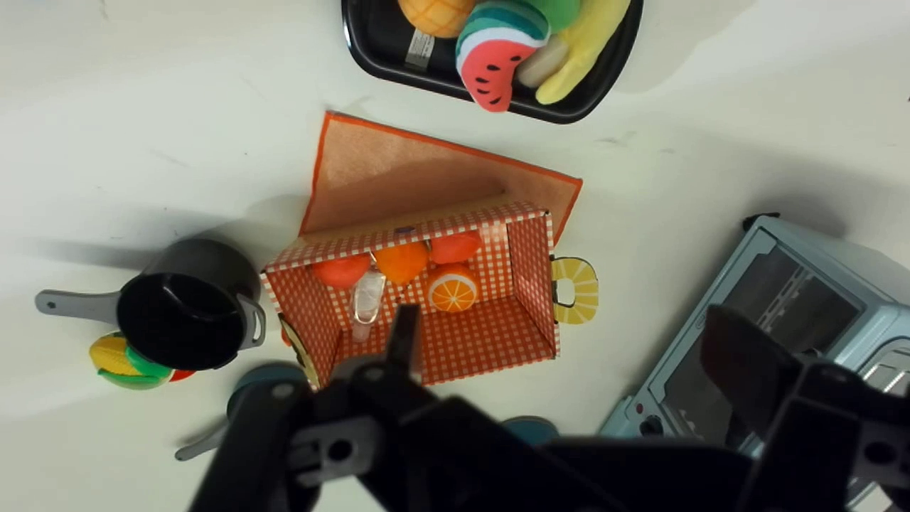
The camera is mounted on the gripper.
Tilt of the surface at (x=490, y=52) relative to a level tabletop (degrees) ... 40
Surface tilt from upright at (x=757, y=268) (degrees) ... 0
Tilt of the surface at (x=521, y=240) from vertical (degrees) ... 14
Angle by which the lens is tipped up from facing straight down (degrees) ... 32
